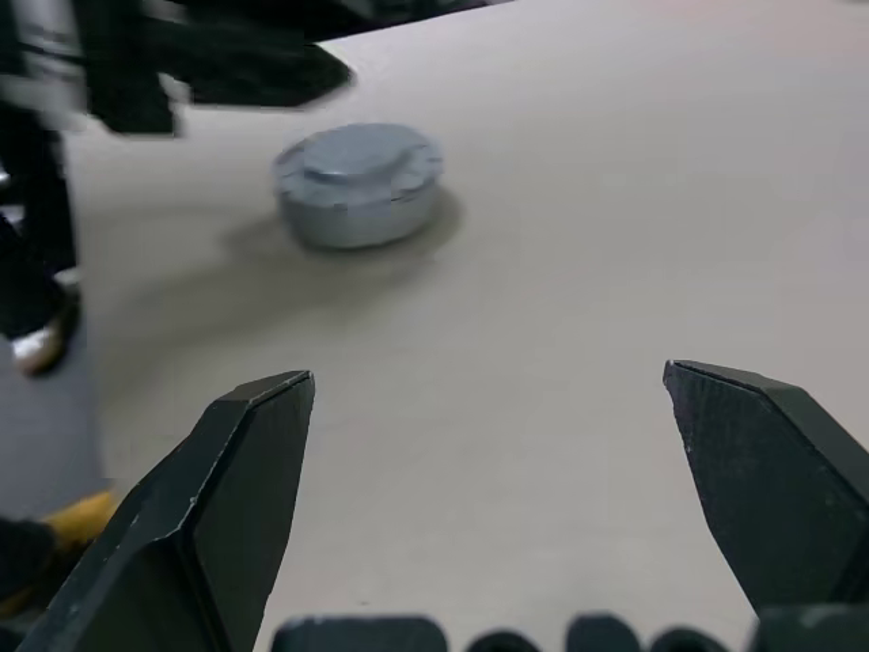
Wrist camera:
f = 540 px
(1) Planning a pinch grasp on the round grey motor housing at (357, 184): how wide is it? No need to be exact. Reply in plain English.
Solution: About 0.08 meters.
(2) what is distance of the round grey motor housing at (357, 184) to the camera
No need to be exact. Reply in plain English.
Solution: I'd say 0.27 meters.
